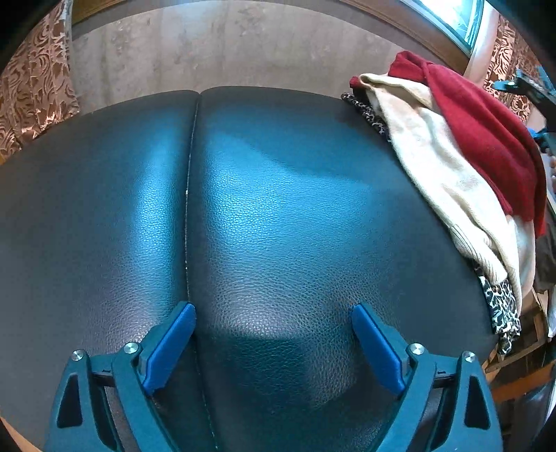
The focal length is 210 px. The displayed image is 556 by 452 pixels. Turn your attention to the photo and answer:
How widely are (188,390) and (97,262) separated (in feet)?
0.356

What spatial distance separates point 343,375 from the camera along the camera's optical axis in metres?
0.103

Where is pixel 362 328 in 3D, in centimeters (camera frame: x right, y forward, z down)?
(4.8, 10.2, 4.7)

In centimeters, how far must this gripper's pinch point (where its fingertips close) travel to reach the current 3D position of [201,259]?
5.3

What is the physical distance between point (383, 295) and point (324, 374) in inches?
2.83

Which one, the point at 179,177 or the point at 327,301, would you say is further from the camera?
the point at 179,177

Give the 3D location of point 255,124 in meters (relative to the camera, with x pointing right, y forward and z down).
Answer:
(-0.024, 0.244, -0.150)

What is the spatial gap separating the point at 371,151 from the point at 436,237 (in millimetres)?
148

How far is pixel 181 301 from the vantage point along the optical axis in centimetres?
10.6

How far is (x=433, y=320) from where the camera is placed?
0.131 m

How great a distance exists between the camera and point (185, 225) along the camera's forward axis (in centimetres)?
14.9

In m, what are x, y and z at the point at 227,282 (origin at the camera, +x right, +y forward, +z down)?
(-0.029, 0.128, 0.025)

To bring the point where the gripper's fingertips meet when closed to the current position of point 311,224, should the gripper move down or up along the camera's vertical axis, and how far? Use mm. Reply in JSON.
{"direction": "up", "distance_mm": 48}

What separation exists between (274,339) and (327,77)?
725 mm

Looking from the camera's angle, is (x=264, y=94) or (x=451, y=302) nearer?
(x=451, y=302)

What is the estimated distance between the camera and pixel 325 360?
10.8 centimetres

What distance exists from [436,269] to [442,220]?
8.5cm

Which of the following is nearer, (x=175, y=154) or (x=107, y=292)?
(x=107, y=292)

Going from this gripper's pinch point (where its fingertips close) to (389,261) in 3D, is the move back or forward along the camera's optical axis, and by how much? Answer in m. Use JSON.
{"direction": "forward", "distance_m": 0.026}

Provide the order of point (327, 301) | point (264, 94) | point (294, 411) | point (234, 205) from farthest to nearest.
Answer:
point (264, 94) → point (234, 205) → point (327, 301) → point (294, 411)

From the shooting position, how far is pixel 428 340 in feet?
0.394

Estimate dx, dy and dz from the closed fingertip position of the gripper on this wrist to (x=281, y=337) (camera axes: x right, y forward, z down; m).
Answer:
(0.005, -0.017, 0.020)

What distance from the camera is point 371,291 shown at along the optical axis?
0.138 m

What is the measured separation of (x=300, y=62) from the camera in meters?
0.458

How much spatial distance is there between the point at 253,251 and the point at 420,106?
1.351ft

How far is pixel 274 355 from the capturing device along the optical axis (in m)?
0.107

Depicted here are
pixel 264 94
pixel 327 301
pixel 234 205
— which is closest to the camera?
pixel 327 301
